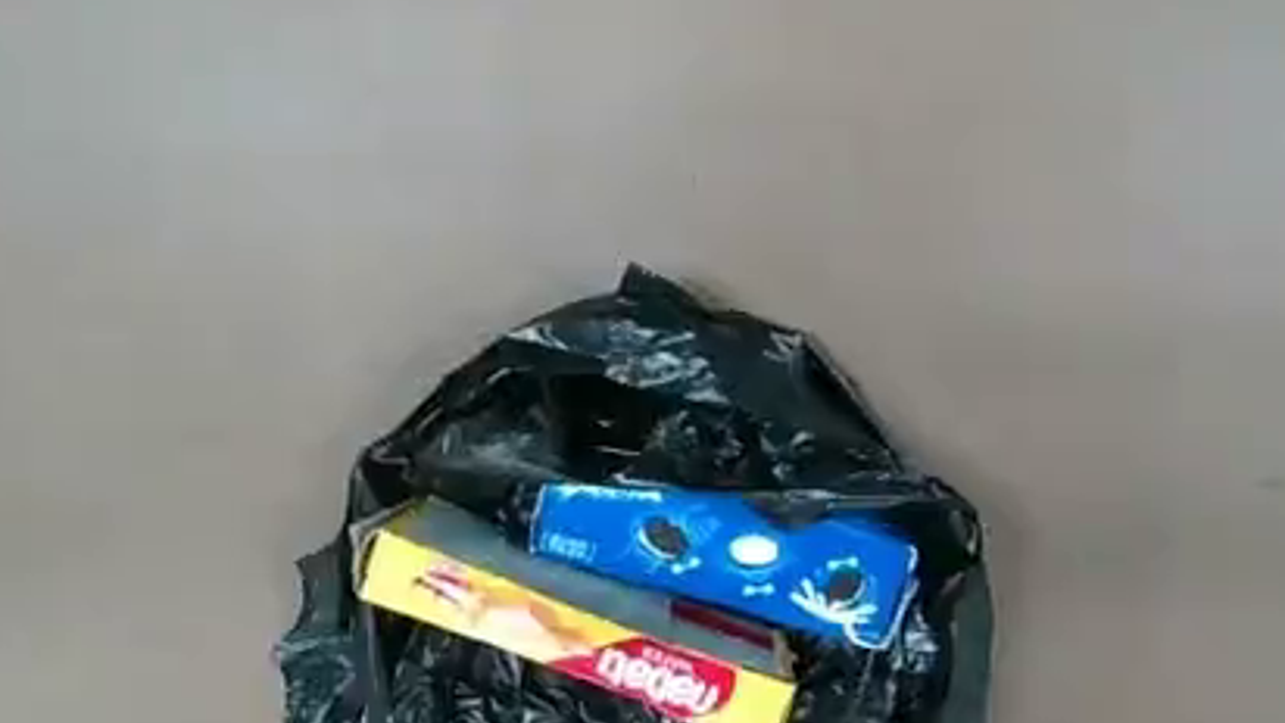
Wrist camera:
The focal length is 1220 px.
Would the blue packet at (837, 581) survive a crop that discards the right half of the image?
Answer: no
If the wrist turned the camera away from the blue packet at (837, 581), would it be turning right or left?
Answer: left
